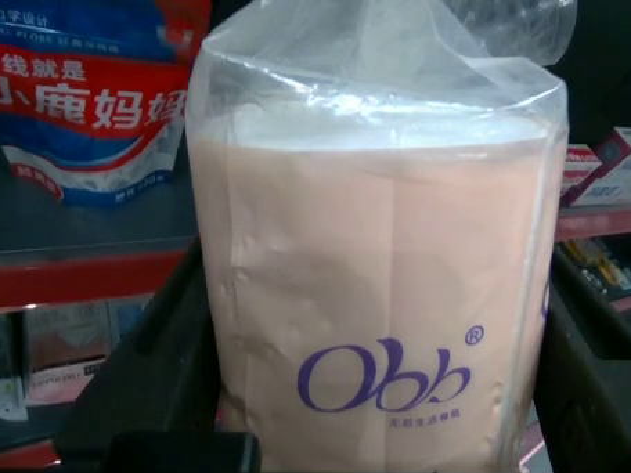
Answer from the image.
Using depth, how far is the spot at <121, 401> from the spot at <90, 96>? No need to be exact.
33 cm

Estimate depth: the spot at <111, 116>. No need to be exact.
36 cm

Compute the norm of the vector from the spot at <111, 116> to the spot at <173, 61>. No need to be exact.
7 cm

Please give distance of the spot at <20, 62> from the spot at <57, 79>. No need to be exact.
2 cm

Estimate the distance between the camera and the spot at <115, 187>. No need to be exact.
41 cm

Work out how far the spot at <173, 61> is from the camera's viewpoint. No need to be exact.
35 cm

Could you estimate how far the spot at <57, 79> is from the camera? No need to be exact.
33 cm

